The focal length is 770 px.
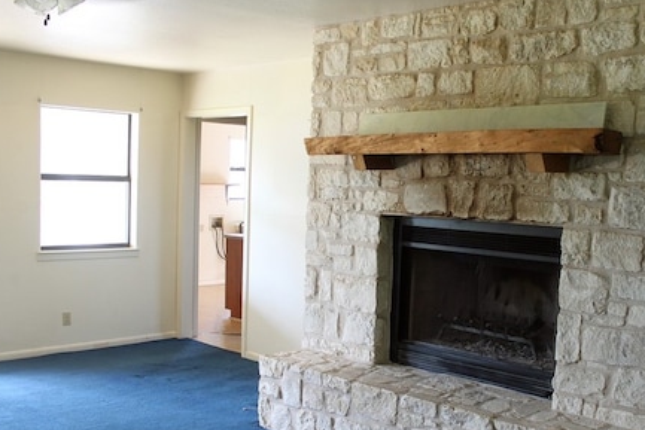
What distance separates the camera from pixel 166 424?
15.0 ft

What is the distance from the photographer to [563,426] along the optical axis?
3.29 m

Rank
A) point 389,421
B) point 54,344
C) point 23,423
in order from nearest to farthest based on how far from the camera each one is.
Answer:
point 389,421 → point 23,423 → point 54,344

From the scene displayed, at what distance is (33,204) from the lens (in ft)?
20.5

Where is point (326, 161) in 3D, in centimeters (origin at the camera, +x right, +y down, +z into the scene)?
(3, -32, 463)

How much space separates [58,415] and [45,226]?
220 centimetres

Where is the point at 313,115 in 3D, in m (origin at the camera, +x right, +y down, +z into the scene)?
(-0.05, -0.61, 4.75)

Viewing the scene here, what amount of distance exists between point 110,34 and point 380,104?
196cm

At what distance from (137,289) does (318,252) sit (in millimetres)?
2699

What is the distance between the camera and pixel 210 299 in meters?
9.35

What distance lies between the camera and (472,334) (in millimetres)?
4160

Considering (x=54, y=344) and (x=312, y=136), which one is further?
(x=54, y=344)

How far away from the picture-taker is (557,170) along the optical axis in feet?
11.3

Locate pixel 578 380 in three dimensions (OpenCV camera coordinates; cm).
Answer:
(118, 76, 344)

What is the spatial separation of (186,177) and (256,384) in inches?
88.1

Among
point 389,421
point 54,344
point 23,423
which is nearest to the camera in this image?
point 389,421

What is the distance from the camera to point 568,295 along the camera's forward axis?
3484 millimetres

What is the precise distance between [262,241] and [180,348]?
49.0 inches

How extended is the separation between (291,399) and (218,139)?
6292 mm

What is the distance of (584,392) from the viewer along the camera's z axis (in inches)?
135

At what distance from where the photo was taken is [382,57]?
4359 mm

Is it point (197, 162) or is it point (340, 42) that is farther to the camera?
point (197, 162)

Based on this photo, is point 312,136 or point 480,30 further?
point 312,136
